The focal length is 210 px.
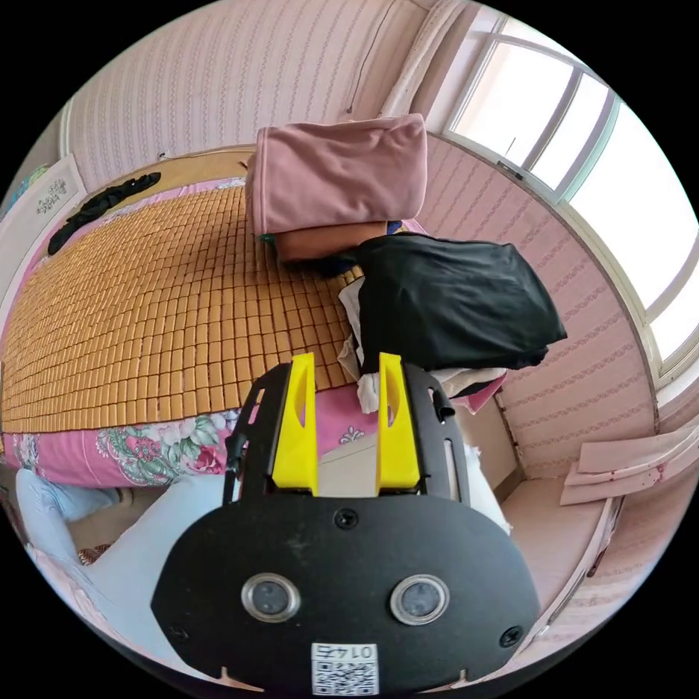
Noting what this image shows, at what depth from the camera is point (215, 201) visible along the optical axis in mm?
556

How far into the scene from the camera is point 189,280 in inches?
15.05

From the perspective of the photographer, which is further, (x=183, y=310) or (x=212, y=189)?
(x=212, y=189)

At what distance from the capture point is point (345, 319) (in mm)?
423

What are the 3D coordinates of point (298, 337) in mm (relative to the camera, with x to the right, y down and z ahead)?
(-96, -23, 382)

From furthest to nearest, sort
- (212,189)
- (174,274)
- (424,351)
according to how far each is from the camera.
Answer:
(212,189) → (174,274) → (424,351)

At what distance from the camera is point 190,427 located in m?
0.264

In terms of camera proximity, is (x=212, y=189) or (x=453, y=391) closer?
(x=453, y=391)

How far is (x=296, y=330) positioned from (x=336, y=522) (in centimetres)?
36.8

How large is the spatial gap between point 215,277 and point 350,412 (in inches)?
16.35

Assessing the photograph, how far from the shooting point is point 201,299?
368 mm

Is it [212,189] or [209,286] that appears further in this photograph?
[212,189]

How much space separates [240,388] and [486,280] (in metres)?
0.458

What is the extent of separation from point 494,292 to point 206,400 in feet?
1.700

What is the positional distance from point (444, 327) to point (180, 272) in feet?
1.884

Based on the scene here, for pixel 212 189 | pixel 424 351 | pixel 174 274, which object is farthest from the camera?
pixel 212 189

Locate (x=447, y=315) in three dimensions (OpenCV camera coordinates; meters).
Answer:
(0.141, -0.049, 0.281)

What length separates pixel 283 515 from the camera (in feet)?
0.138

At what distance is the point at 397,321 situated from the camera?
11.42 inches

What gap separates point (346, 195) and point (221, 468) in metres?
0.517

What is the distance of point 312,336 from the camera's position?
0.389 meters

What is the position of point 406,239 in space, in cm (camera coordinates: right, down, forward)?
(9.8, -18.8, 32.0)

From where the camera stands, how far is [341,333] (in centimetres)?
40.6
